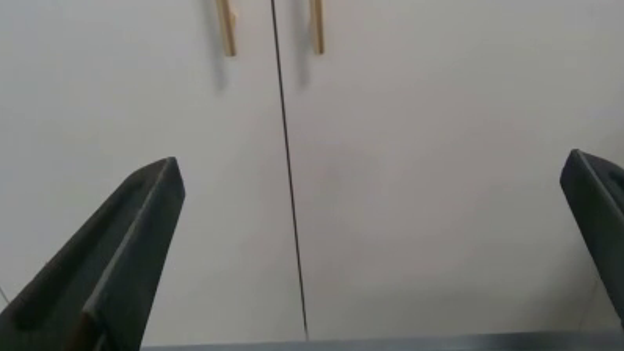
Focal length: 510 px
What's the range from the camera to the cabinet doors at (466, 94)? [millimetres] Estimated at 527 mm.
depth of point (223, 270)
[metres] It's 0.671 m away.
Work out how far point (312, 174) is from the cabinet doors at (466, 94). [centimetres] Just about 18.9 cm.
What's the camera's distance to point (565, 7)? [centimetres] About 47.6 cm.
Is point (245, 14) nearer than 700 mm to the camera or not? Yep.
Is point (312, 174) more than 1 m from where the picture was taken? Nope.
